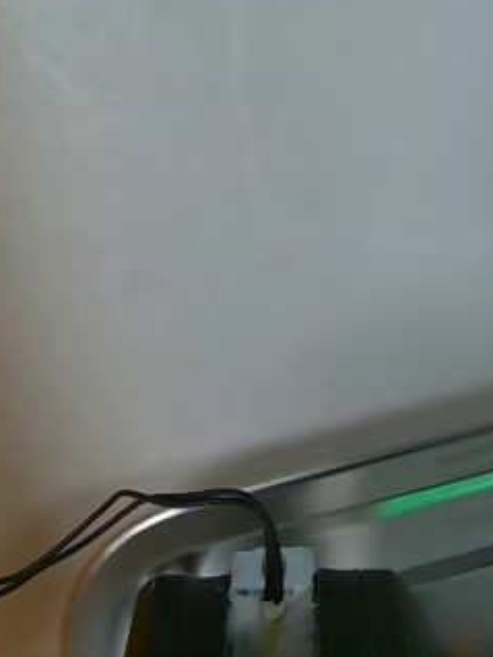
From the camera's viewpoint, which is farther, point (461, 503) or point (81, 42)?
point (461, 503)

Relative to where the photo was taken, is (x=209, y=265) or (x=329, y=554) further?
(x=329, y=554)

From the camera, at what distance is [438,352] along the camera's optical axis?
0.215 metres

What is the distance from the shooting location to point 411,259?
0.679 feet

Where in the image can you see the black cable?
(29, 571)

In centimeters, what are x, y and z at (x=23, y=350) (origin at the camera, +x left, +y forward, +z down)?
(5.7, 21.4, 0.5)

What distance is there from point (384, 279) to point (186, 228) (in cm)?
5.3

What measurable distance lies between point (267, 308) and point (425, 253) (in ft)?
0.142

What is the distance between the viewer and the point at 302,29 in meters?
0.188

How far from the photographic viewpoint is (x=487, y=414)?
220mm

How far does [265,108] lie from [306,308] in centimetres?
5.2

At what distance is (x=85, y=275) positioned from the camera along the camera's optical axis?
208 mm

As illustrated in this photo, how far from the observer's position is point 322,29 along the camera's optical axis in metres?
0.188

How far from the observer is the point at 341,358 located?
0.215m

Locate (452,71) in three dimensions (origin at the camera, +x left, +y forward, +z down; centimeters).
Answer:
(-5.1, 19.2, -6.3)

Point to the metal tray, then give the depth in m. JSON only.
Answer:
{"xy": [489, 465], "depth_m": 0.218}

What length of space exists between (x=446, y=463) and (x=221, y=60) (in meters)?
0.117

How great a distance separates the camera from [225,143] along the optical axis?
197 millimetres
